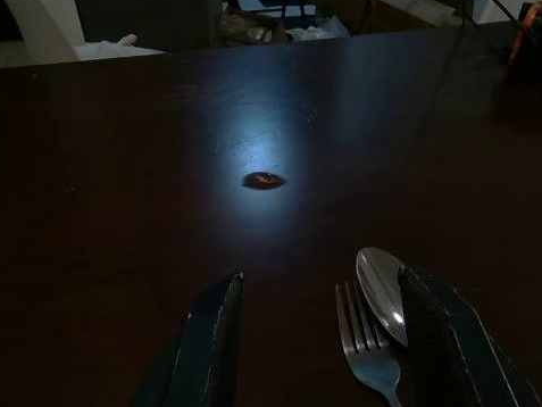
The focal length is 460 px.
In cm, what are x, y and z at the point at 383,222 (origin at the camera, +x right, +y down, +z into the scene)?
(7.5, 1.3, 30.9)

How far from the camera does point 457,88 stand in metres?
0.49

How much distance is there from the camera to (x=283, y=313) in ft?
0.81

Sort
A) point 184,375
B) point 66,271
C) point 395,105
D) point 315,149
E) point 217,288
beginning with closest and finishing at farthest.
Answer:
point 184,375 < point 217,288 < point 66,271 < point 315,149 < point 395,105

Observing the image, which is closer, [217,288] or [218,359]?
[218,359]

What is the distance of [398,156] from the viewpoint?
0.38m

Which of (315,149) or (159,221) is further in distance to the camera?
(315,149)

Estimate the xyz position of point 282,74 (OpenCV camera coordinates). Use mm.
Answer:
(13, -140, 519)

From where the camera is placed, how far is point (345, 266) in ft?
0.90

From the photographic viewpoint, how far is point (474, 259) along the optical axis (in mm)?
280

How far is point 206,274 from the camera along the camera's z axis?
0.884 ft

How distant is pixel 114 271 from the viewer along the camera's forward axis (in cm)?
27.2

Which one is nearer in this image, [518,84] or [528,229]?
[528,229]

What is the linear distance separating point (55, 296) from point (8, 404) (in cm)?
6.4

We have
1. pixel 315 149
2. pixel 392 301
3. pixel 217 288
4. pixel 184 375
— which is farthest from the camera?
pixel 315 149

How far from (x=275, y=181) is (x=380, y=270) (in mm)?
131

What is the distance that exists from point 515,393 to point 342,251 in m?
0.22

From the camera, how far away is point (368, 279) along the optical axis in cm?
23.7

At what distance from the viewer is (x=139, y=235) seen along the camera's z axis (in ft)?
0.98

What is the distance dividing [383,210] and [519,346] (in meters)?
0.12

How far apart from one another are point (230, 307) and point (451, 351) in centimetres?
4.3

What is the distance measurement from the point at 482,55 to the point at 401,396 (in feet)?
1.64

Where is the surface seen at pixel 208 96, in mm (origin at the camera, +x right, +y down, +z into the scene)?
(-61, -106, 474)
